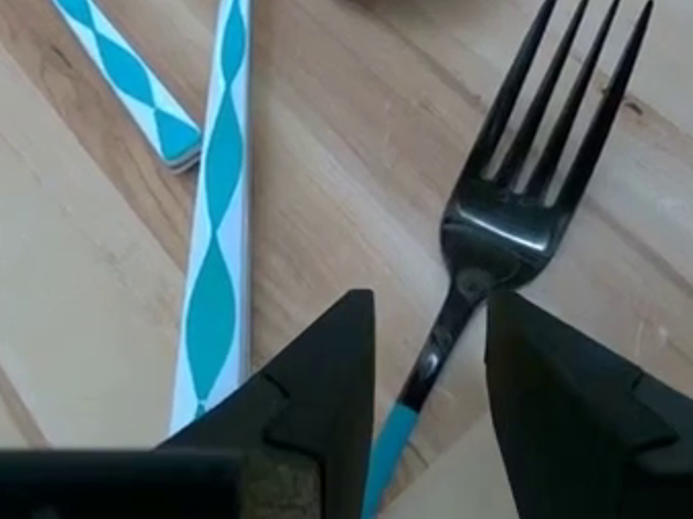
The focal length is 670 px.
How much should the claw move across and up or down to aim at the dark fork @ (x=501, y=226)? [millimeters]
right by 17 millimetres / up by 2 millimetres
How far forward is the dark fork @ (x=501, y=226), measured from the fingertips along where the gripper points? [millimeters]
approximately 34 millimetres
